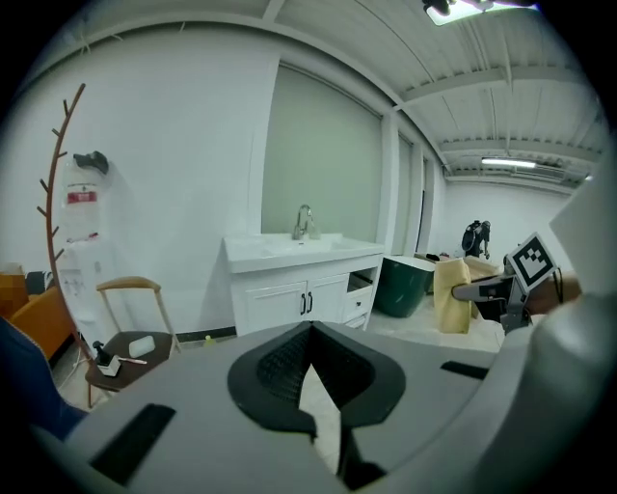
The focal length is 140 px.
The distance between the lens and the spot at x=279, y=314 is 64.9 cm.
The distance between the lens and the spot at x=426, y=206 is 276.4 cm.
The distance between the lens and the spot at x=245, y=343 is 7.3 cm.
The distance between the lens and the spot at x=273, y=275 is 59.2 cm.
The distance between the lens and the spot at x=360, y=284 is 106.9 cm.
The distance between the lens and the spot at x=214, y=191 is 80.4 cm.
